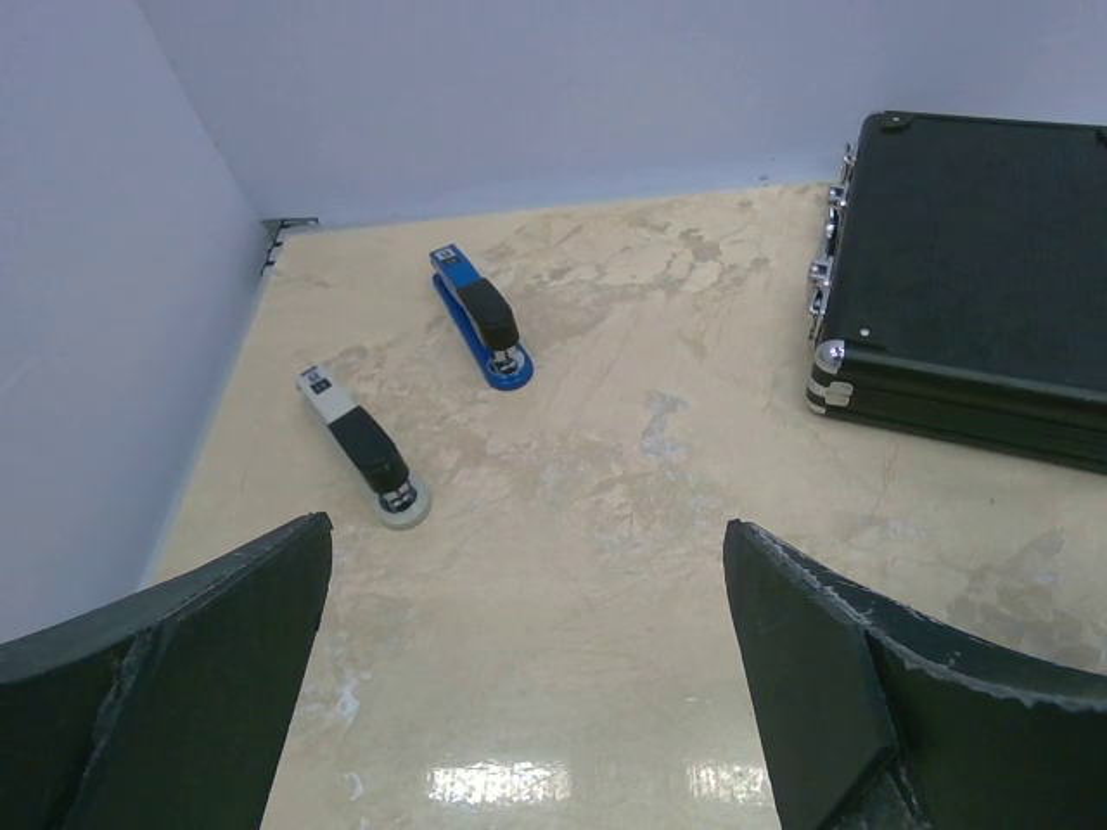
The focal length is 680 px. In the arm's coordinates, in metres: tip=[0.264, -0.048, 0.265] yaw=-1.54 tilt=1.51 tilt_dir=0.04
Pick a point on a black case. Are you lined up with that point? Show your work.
Black case: at (959, 310)
Going straight down, the gripper lands at: (613, 769)
Error right in the picture ≈ 0.237 m
Error up in the picture ≈ 0.241 m
Picture right, in the arm's axes = (cos(yaw), sin(yaw)) = (cos(-1.54), sin(-1.54)) = (0.031, -1.000)
Picture up, in the arm's axes = (-sin(yaw), cos(yaw)) = (1.000, 0.031)
Move = error right × picture right + error up × picture up = 0.237 × (0.031, -1.000) + 0.241 × (1.000, 0.031) = (0.248, -0.230) m
Target = tip + move = (0.264, -0.048) + (0.248, -0.230) = (0.512, -0.278) m
Length of the move = √(0.248² + (-0.230)²) = 0.338 m
Lined up (within 0.02 m)? 0.338 ≥ 0.02, so no
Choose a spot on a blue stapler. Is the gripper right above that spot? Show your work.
Blue stapler: at (481, 315)
Going straight down, the gripper lands at: (613, 769)
Error right in the picture ≈ -0.073 m
Error up in the picture ≈ 0.281 m
Picture right, in the arm's axes = (cos(yaw), sin(yaw)) = (cos(-1.54), sin(-1.54)) = (0.031, -1.000)
Picture up, in the arm's axes = (-sin(yaw), cos(yaw)) = (1.000, 0.031)
Move = error right × picture right + error up × picture up = -0.073 × (0.031, -1.000) + 0.281 × (1.000, 0.031) = (0.279, 0.082) m
Target = tip + move = (0.264, -0.048) + (0.279, 0.082) = (0.543, 0.034) m
Length of the move = √(0.279² + 0.082²) = 0.291 m
Lined up (within 0.02 m)? 0.291 ≥ 0.02, so no
